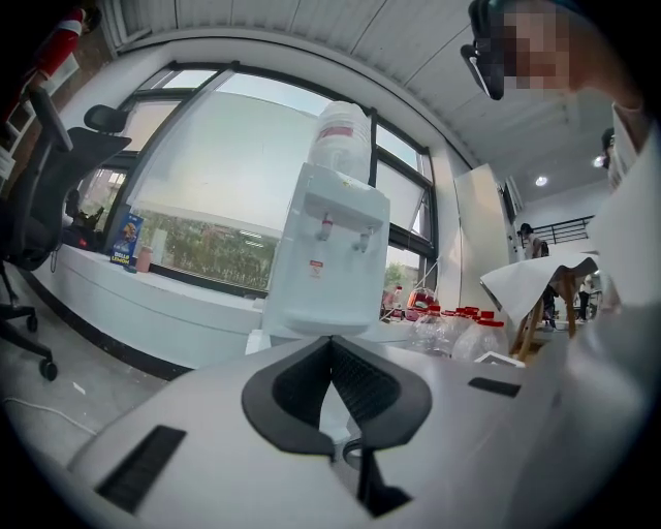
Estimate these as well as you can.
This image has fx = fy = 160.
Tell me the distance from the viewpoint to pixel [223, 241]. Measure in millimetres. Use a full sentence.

The image puts pixel [223, 241] at a depth of 812 mm.

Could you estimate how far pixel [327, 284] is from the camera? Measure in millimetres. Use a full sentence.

From where the picture was taken, pixel [327, 284] is about 392 mm away.

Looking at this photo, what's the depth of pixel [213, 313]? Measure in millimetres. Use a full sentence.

Along the camera's viewing axis, pixel [213, 313] is 456 mm out.

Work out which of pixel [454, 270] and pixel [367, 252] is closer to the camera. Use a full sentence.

Comparing pixel [454, 270] and pixel [367, 252], the smaller distance from the camera belongs to pixel [367, 252].

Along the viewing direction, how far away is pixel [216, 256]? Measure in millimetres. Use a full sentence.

From where the picture was taken, pixel [216, 256] is about 789 mm away.

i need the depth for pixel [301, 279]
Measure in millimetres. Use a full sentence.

From the viewpoint of this photo, pixel [301, 279] is 365 mm away.

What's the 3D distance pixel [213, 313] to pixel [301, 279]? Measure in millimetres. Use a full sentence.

Going straight from pixel [213, 313] to pixel [301, 279] covers 379 mm.

